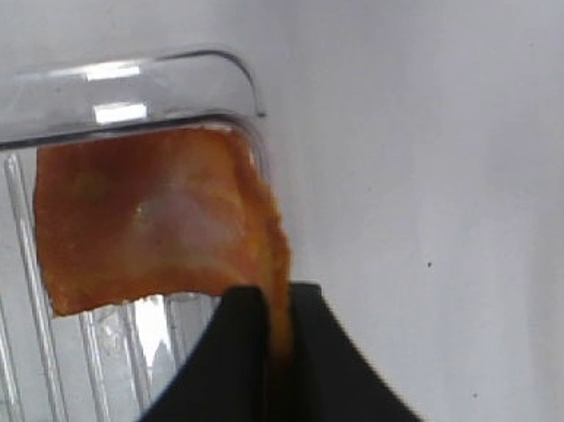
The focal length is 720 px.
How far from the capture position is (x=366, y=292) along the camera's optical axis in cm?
19.7

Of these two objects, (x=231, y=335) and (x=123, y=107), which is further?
(x=123, y=107)

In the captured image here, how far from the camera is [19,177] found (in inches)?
7.10

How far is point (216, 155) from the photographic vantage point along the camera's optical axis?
177 millimetres

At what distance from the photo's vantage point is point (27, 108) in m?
0.176

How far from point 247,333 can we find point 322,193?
0.093 meters

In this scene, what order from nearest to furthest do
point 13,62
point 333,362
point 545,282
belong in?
point 333,362 → point 13,62 → point 545,282

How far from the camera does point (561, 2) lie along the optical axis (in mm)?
182

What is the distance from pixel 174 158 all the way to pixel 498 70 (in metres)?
0.086

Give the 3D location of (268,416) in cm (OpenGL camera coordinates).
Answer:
(-0.2, -3.1, -11.4)

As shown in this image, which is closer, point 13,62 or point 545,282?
point 13,62

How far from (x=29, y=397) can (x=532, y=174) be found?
14.5 cm

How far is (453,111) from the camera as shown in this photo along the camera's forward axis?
0.613 ft

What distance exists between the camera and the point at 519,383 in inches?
8.16

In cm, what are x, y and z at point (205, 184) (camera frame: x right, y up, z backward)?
(-1.9, 0.6, -17.6)

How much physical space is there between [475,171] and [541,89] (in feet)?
0.088

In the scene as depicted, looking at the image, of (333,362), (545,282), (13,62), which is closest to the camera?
(333,362)

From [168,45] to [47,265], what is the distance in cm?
6.2

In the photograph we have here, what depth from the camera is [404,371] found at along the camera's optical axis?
203 millimetres

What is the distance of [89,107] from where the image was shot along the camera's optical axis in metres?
0.177

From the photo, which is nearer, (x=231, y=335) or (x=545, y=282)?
(x=231, y=335)

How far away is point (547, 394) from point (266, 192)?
0.099 meters

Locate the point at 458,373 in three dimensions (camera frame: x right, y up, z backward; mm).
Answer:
(48, -44, -205)
